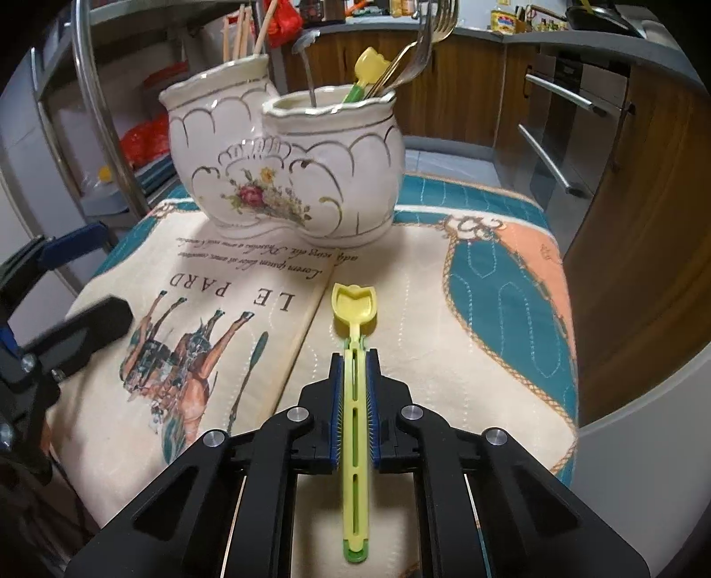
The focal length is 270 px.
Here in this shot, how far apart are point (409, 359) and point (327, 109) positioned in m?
0.132

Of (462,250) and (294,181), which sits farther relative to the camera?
(462,250)

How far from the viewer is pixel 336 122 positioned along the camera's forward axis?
117 millimetres

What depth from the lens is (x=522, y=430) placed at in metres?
0.102

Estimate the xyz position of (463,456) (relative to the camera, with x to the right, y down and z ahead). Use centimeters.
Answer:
(3.1, 4.7, 6.5)

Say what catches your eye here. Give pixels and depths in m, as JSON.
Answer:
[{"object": "printed cloth", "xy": [489, 365], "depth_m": 0.127}, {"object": "white ceramic utensil holder", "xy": [285, 169], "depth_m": 0.139}, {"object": "yellow plastic spoon", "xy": [354, 311], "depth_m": 0.145}]

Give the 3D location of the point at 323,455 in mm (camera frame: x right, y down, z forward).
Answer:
(-9, 45, 67)

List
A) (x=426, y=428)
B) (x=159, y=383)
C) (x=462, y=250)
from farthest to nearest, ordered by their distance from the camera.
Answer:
(x=462, y=250), (x=159, y=383), (x=426, y=428)

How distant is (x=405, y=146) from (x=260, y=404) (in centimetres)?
163.2

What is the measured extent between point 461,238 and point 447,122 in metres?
1.448

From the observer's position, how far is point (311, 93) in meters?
0.154

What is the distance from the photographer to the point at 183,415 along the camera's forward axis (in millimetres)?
117

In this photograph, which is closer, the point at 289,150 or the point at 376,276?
the point at 289,150

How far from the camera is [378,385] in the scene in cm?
9.4

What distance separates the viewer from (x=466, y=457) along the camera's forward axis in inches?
2.51

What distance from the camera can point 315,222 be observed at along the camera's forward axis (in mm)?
164

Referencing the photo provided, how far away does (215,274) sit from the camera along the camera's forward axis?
182 millimetres

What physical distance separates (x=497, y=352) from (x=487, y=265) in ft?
0.211
